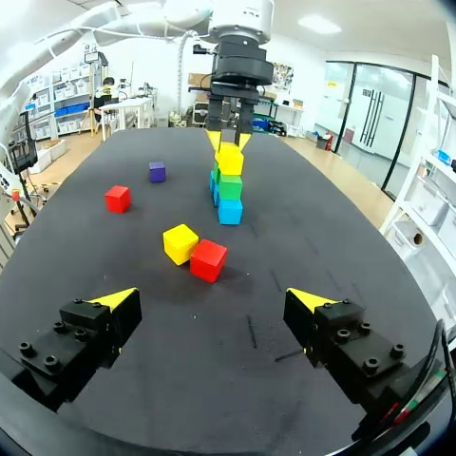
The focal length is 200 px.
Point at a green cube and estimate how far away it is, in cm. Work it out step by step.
Location: (231, 184)
Edge pixels: (229, 198), (231, 176)
Size in pixels = √((231 − 229)² + (198 − 176)²) = 22 px
True size ≈ 3.3 cm
Depth = focal length × true size / size in pixels = 200 × 3.3 / 22 = 30.0 cm
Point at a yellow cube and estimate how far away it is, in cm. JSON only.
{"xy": [180, 239], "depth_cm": 21.6}
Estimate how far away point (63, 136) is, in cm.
330.6
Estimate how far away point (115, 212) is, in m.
0.288
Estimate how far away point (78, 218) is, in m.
0.264
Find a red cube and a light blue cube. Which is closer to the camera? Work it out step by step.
Red cube: pixel (208, 256), depth ≈ 20.4 cm
Light blue cube: pixel (231, 208), depth ≈ 28.1 cm
Comparison: 20.4 < 28.1
Closer: red cube
